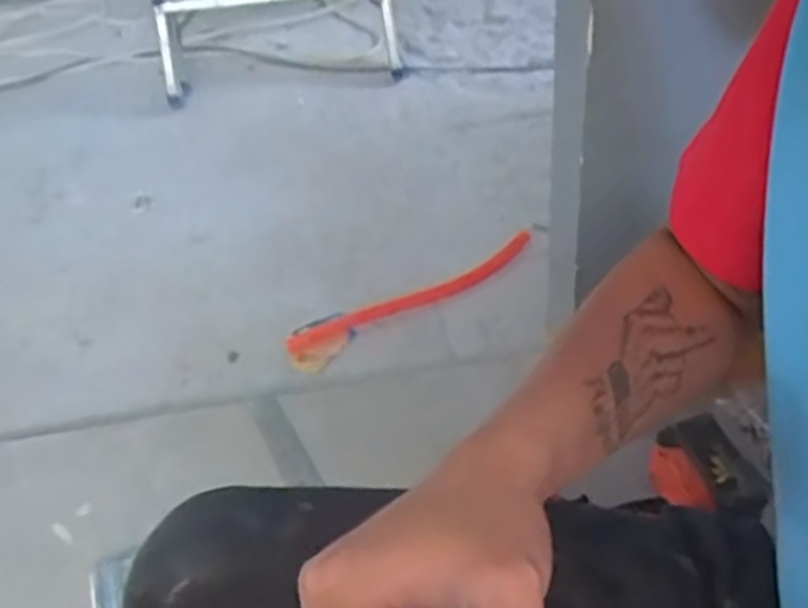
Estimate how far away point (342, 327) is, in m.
1.149
